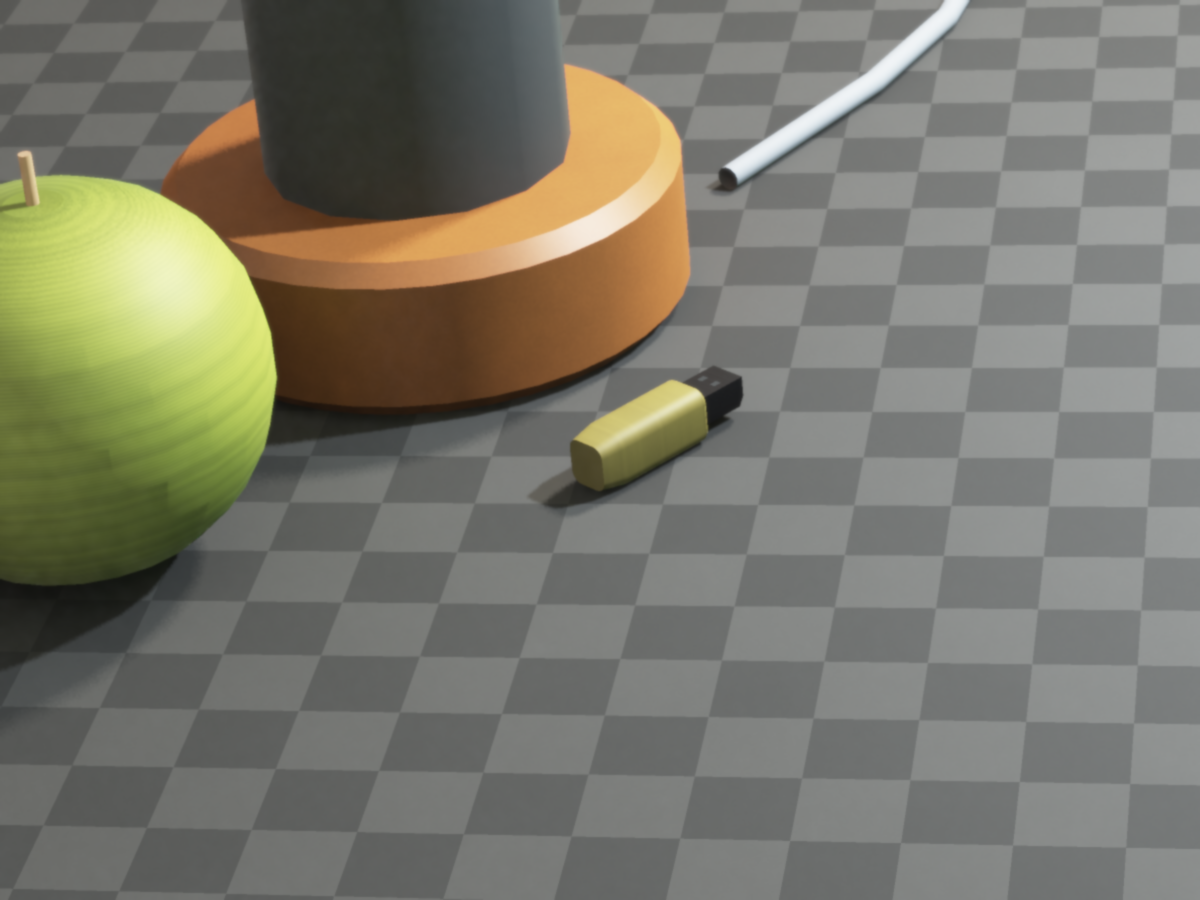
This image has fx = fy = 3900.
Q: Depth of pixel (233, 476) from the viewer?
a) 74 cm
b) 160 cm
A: a)
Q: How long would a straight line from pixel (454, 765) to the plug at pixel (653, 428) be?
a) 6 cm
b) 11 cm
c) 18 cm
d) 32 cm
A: b)
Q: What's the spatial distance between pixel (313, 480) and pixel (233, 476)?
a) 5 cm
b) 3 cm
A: a)
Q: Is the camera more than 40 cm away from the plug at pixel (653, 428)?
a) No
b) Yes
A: b)
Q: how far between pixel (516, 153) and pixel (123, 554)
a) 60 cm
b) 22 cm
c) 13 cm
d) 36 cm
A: c)
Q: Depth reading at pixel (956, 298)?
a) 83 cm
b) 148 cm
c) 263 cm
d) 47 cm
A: a)
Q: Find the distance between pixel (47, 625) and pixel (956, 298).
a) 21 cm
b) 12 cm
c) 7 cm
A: a)
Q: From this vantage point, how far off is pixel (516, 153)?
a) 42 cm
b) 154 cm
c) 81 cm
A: c)
